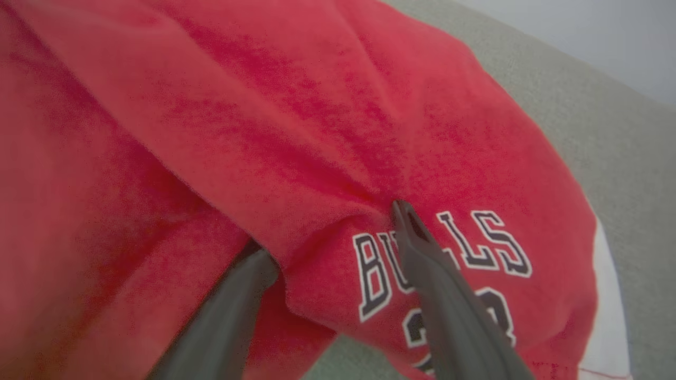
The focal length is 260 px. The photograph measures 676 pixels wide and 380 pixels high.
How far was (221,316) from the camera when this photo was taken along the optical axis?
6.5cm

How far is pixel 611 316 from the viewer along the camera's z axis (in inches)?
5.00

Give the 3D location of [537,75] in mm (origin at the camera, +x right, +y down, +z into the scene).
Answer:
(173, -110, 214)

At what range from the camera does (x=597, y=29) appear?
287mm

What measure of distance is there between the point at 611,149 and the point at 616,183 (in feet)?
0.114

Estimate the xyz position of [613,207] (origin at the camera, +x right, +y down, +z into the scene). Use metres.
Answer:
(0.178, 0.003, 0.156)

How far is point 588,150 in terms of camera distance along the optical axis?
176mm

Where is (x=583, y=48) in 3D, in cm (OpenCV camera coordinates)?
(31.8, -19.9, 31.0)

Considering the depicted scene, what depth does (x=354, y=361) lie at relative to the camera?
118 mm

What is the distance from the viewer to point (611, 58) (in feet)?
0.987

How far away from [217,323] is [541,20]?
466mm

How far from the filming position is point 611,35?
11.17 inches

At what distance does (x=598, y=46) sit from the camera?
0.984 feet

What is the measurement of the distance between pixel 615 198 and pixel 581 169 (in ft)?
0.089

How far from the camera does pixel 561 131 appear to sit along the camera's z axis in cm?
18.3
